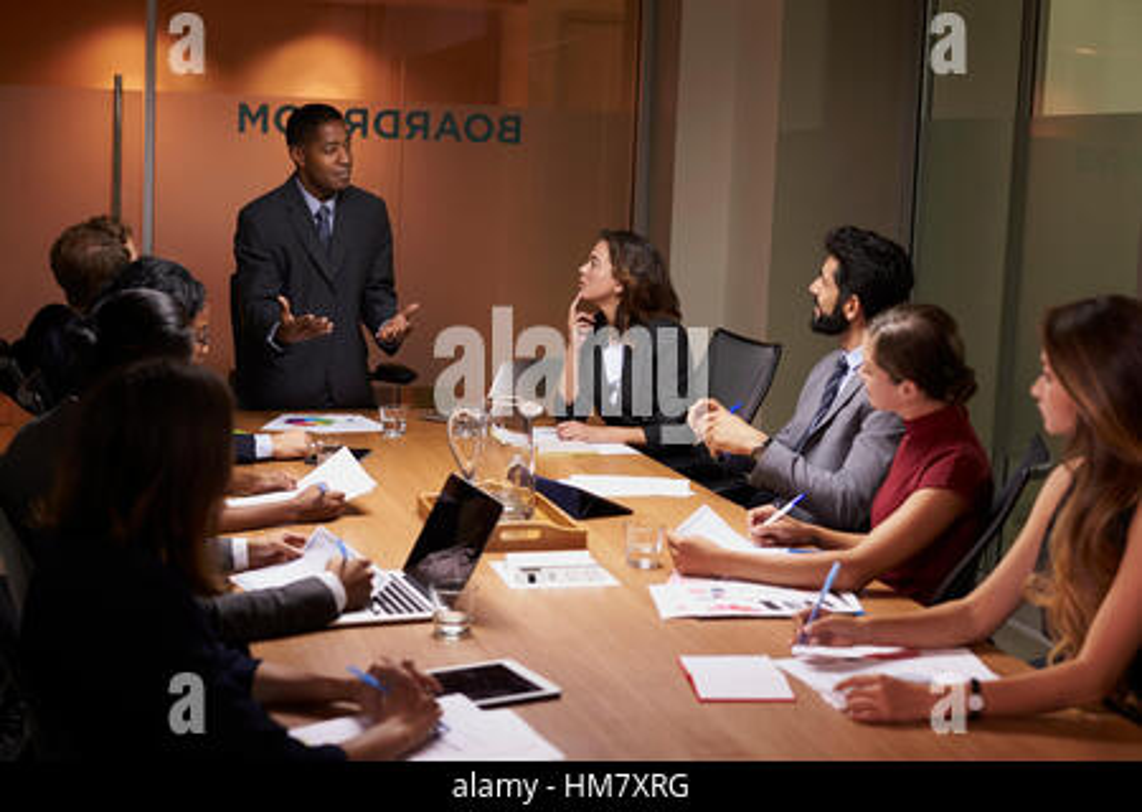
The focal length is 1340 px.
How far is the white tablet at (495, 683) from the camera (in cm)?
206.6
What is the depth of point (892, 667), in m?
2.206
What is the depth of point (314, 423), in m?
4.473
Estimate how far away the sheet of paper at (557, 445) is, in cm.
432.4
